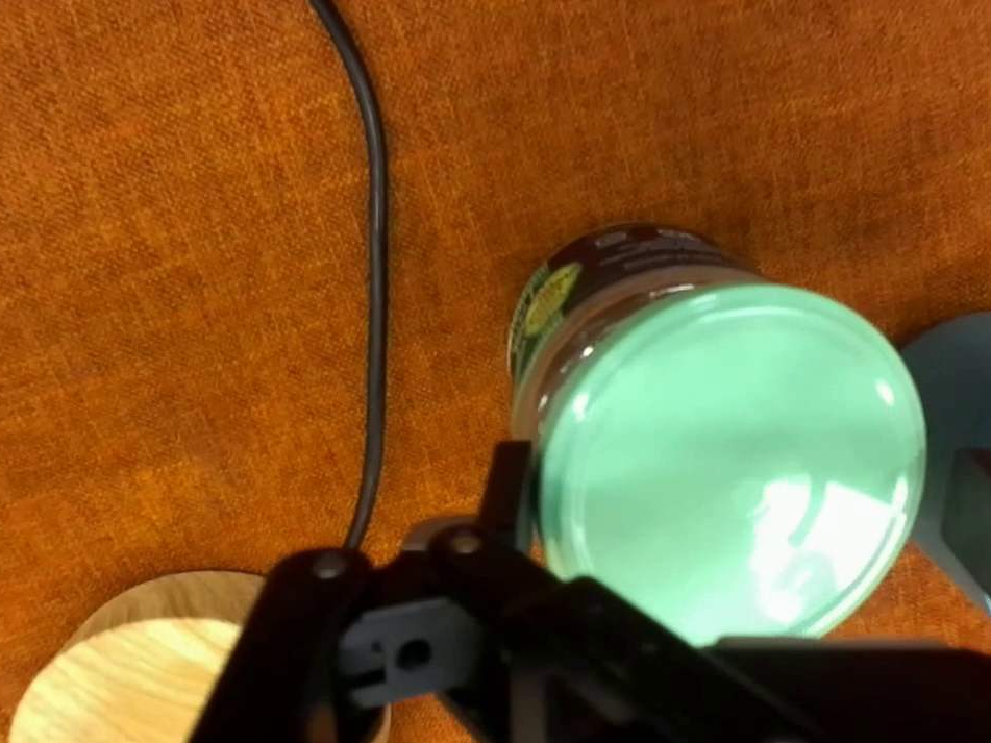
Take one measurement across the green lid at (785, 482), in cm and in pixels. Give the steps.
Actual size ≈ 7.6 cm
Opposite edges: (574, 376), (903, 542)
Size in pixels = √((903 − 574)² + (542 − 376)²) = 369 px
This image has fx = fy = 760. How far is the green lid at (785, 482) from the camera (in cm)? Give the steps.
Distance = focal length × actual size / size in pixels = 760 × 7.6 / 369 = 15.7 cm
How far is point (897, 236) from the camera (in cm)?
26.1
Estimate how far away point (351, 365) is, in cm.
26.1
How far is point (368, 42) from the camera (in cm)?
23.3
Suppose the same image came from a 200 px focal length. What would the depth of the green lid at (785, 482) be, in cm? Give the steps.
Distance = focal length × actual size / size in pixels = 200 × 7.6 / 369 = 4.1 cm
